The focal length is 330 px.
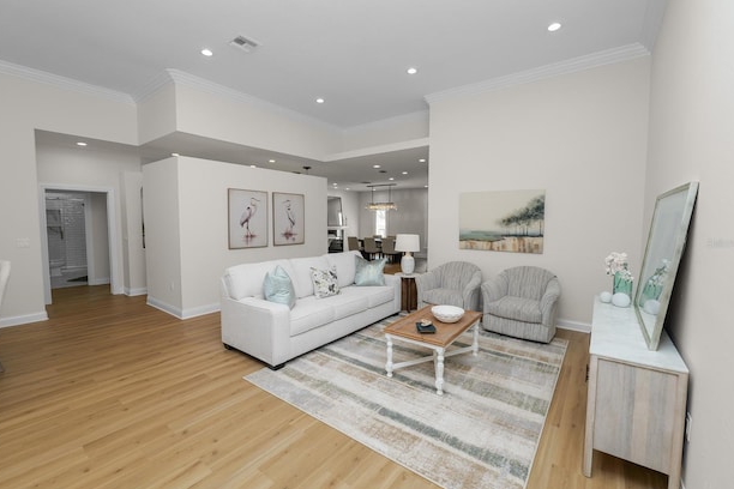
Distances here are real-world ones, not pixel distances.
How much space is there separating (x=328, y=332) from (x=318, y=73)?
11.2ft

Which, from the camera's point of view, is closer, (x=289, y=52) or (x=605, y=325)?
(x=605, y=325)

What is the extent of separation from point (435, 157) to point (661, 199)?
3007mm

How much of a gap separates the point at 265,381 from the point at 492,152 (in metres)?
4.08

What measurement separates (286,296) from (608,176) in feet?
13.1

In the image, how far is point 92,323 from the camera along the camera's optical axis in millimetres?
4519

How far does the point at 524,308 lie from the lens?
12.4 ft

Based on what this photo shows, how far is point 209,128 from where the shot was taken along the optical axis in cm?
483

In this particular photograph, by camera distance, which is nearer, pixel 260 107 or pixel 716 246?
pixel 716 246

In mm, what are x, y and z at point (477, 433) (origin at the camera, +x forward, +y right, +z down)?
(2212, 749, 1273)

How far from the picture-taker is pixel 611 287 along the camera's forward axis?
397cm

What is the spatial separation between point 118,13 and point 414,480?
15.2 feet

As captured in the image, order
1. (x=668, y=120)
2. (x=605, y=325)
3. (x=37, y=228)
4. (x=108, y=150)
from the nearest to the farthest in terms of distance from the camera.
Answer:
(x=605, y=325), (x=668, y=120), (x=37, y=228), (x=108, y=150)

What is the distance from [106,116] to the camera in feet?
16.5

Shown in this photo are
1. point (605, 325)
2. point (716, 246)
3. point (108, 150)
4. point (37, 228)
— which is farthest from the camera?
point (108, 150)

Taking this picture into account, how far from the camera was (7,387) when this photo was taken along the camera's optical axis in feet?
9.09

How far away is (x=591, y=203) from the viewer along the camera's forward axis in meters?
4.02

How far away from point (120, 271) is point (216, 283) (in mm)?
2752

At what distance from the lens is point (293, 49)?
3834 mm

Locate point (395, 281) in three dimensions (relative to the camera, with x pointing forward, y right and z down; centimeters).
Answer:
(472, 41, 53)

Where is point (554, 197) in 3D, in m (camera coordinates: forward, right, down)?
(4.25, 2.44, -0.61)

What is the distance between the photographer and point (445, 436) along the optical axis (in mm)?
2178

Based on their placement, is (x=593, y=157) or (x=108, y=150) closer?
(x=593, y=157)
